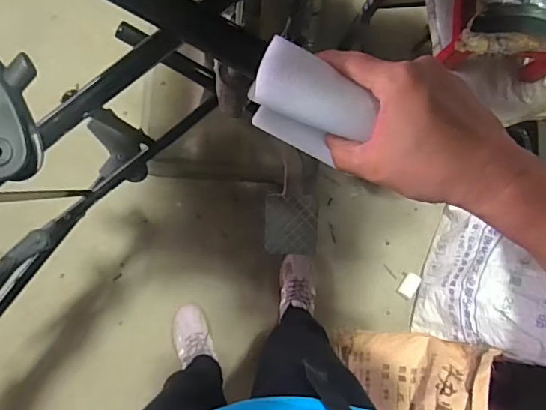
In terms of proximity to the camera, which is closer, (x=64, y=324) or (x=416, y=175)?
(x=416, y=175)

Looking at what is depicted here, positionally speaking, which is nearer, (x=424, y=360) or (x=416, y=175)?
(x=416, y=175)

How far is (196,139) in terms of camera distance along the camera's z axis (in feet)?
4.189

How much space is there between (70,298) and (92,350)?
5.89 inches

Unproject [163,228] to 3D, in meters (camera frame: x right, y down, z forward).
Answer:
(-0.295, 0.062, 1.349)

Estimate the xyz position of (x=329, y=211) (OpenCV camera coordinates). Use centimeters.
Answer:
(16.2, 1.9, 139.2)

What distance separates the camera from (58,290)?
1307 millimetres

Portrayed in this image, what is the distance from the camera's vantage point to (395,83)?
10.56 inches

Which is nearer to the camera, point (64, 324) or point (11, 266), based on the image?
point (11, 266)

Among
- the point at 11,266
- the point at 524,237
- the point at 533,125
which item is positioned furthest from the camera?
the point at 533,125

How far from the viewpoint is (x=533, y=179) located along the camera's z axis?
0.821ft

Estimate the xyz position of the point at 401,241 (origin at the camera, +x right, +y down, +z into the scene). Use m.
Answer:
(0.379, 0.108, 1.430)

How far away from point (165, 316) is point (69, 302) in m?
0.245

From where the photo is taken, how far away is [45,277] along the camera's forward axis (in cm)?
130.0

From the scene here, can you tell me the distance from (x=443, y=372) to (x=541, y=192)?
41.57 inches

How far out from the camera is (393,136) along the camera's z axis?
0.275 m

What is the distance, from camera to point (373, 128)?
0.953 feet

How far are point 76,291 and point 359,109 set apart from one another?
1207 mm

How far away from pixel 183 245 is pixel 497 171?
116.8cm

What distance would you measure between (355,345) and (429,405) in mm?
263

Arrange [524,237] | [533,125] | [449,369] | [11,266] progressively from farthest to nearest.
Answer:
[533,125], [449,369], [11,266], [524,237]

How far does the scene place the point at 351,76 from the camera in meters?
0.289

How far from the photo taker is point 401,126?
27.1 cm
